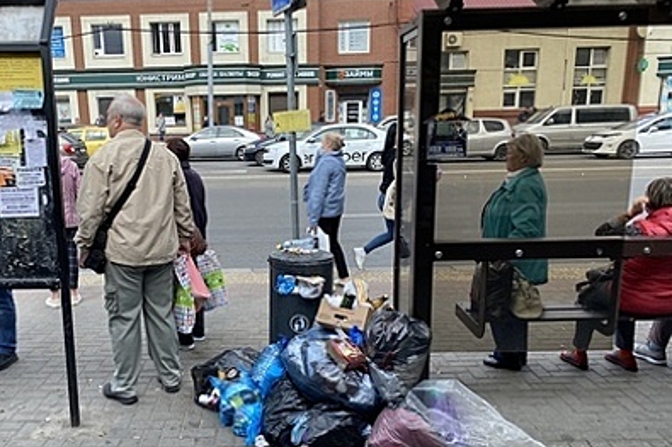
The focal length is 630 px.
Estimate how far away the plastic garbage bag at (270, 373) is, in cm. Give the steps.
Endpoints: (285, 341), (255, 386)
Actual size ≈ 32.4 cm
Size in the image = √((285 − 255)² + (386 − 341)²) = 54 px
Distance from the camera = focal length × actual size / size in the image = 630 × 32.4 / 54 = 378.0 cm
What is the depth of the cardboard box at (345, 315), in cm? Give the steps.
Endpoints: (317, 310), (367, 317)
Actual size ≈ 31.1 cm
Size in the image = √((367 − 317)² + (317 − 310)²) = 50 px
Distance from the camera = focal length × actual size / size in the image = 630 × 31.1 / 50 = 391.9 cm
